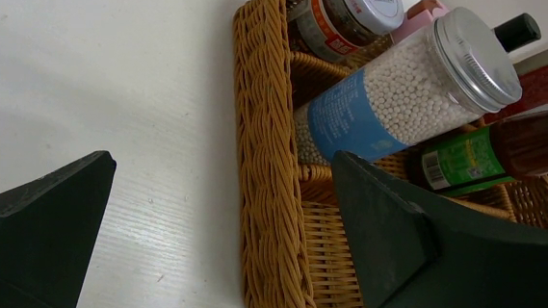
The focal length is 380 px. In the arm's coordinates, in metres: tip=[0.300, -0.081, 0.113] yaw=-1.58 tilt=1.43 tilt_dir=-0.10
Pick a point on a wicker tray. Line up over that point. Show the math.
Wicker tray: pixel (302, 297)
Going straight down, the gripper lands at: (134, 216)
Gap right in the picture ≈ 0.071 m
Gap up in the picture ≈ -0.045 m
Picture right, in the arm's axes = (cos(yaw), sin(yaw)) = (cos(-1.58), sin(-1.58)) = (-0.009, -1.000)
Picture up, in the arm's axes = (-sin(yaw), cos(yaw)) = (1.000, -0.009)
Move = gap right * picture right + gap up * picture up = 0.071 * (-0.009, -1.000) + (-0.045) * (1.000, -0.009) = (-0.046, -0.071) m
New position = tip + move = (0.300, -0.081) + (-0.046, -0.071) = (0.254, -0.152) m
Length of the move = sqrt((-0.046)^2 + (-0.071)^2) = 0.085 m
Lined up already (within 0.02 m)? 0.085 >= 0.02, so no
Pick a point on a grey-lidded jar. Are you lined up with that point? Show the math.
Grey-lidded jar: pixel (448, 74)
Going straight down, the gripper lands at: (134, 216)
Gap right in the picture ≈ 0.101 m
Gap up in the picture ≈ 0.051 m
Picture right, in the arm's axes = (cos(yaw), sin(yaw)) = (cos(-1.58), sin(-1.58)) = (-0.009, -1.000)
Picture up, in the arm's axes = (-sin(yaw), cos(yaw)) = (1.000, -0.009)
Move = gap right * picture right + gap up * picture up = 0.101 * (-0.009, -1.000) + 0.051 * (1.000, -0.009) = (0.050, -0.101) m
New position = tip + move = (0.300, -0.081) + (0.050, -0.101) = (0.350, -0.182) m
Length of the move = sqrt(0.050^2 + (-0.101)^2) = 0.113 m
Lined up (within 0.02 m)? 0.113 >= 0.02, so no
